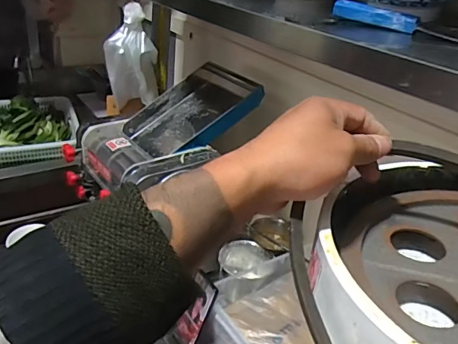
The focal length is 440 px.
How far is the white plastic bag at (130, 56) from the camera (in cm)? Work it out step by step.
Opposite edges: (126, 4), (147, 105)
True size ≈ 25.6 cm
Size in the image = √((147 − 126)² + (105 − 4)²) = 103 px
Depth = focal length × true size ÷ size in the image = 440 × 25.6 ÷ 103 = 109.4 cm
